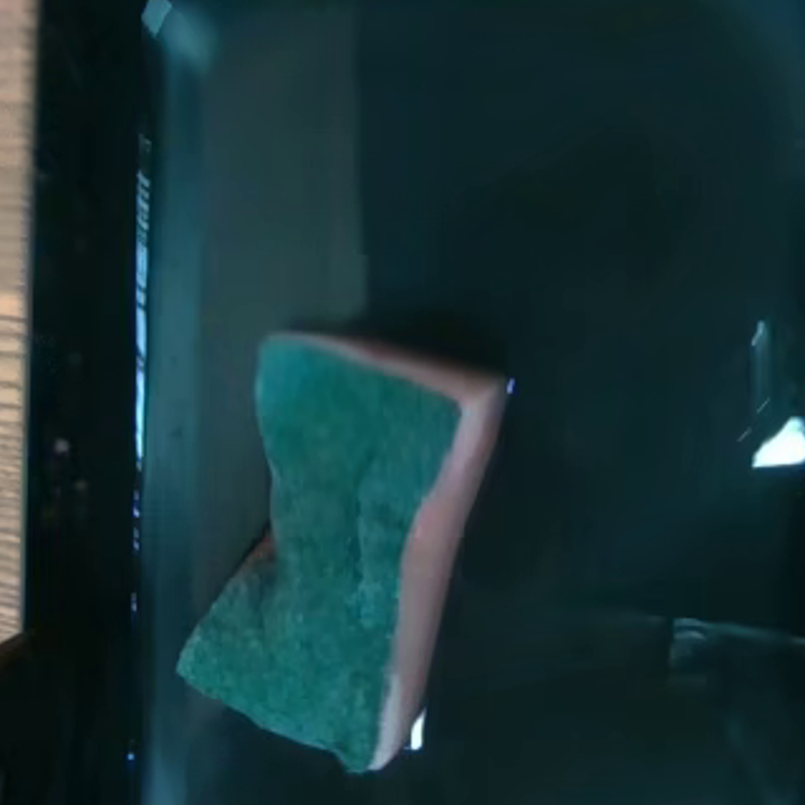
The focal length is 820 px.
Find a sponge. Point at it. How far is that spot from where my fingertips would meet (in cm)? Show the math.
Where the fingertips would meet: pixel (458, 679), depth ≈ 9.5 cm
Sponge: pixel (309, 647), depth ≈ 18.5 cm
Forward = object depth - fingertip depth = 18.5 - 9.5 = 9.0 cm
Right of the fingertips ≈ -3.5 cm
Down from the fingertips ≈ 2.4 cm
Total distance = √(forward² + right² + down²) = √(9.0² + (-3.5)² + 2.4²) = 10.0 cm
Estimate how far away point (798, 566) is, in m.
0.182
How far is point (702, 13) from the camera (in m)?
0.183
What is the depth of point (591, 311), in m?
0.193
